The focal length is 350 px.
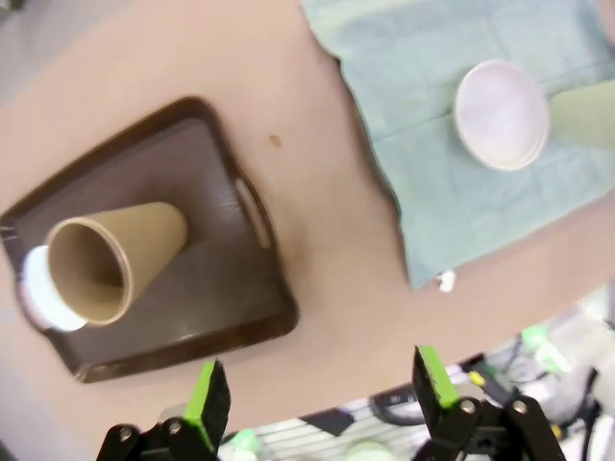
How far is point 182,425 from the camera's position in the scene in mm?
89

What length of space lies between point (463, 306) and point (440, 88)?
26.7cm

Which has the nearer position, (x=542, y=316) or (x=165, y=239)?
(x=165, y=239)

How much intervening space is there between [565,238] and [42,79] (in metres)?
0.748

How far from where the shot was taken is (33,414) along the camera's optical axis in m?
0.505

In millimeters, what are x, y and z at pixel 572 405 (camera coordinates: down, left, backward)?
(442, -693, -636)

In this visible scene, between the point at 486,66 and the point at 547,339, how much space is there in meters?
0.562

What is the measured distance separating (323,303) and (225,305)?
0.119m

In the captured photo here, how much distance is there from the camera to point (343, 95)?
0.352 m

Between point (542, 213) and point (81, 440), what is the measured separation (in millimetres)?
872

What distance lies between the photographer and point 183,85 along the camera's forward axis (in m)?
0.350

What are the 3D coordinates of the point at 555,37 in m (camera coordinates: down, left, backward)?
(-0.254, -0.321, -0.310)

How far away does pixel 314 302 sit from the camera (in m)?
0.411

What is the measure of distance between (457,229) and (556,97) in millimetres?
212

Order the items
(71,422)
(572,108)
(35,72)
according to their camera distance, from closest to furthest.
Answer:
(572,108) < (35,72) < (71,422)

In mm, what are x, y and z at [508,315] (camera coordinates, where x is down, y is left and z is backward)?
(109, -277, -413)

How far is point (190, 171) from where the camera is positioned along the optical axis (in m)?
0.370

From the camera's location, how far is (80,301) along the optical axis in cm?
25.4

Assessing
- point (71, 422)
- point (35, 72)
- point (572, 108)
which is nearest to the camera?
point (572, 108)

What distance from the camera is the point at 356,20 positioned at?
303 mm

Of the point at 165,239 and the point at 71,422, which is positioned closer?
the point at 165,239

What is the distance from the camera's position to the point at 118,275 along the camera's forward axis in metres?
0.324

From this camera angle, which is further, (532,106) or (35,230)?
(35,230)
